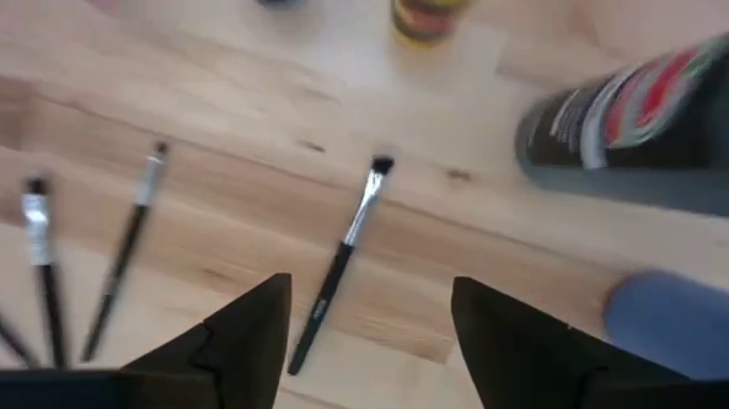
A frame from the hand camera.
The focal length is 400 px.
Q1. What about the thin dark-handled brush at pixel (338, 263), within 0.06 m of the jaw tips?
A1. no

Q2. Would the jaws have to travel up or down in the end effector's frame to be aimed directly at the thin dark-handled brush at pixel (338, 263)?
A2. down

